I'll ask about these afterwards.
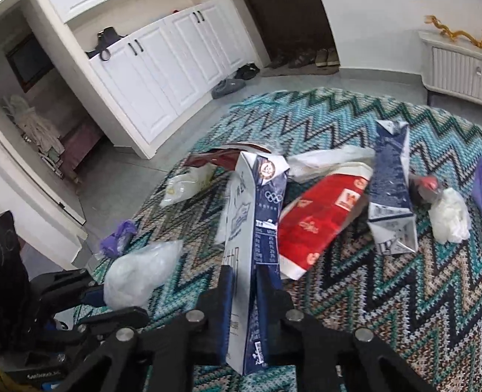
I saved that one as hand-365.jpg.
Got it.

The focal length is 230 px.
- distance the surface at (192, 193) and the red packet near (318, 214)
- Around 16.9 cm.
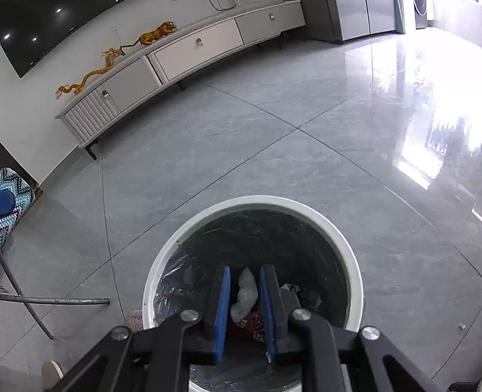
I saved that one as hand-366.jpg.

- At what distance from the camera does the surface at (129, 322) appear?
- 43.2 cm, roughly.
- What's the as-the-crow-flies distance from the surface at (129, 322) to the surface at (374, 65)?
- roughly 154.2 cm
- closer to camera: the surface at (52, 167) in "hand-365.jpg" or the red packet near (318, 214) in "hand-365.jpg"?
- The red packet near (318, 214) in "hand-365.jpg" is in front.
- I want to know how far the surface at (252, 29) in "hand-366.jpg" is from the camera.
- The surface at (252, 29) in "hand-366.jpg" sits about 122.6 cm away.
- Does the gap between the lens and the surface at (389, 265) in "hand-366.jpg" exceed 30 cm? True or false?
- true
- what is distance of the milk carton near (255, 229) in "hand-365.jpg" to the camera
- The milk carton near (255, 229) in "hand-365.jpg" sits about 11.8 cm away.
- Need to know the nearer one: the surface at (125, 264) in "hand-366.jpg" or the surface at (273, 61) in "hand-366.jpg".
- Closer: the surface at (125, 264) in "hand-366.jpg"
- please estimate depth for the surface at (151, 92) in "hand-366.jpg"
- The surface at (151, 92) in "hand-366.jpg" sits about 119.8 cm away.
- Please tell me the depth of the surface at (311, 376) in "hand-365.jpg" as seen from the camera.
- Depth: 4.6 cm.
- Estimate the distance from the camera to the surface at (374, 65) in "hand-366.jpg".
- 96.4 cm or so.
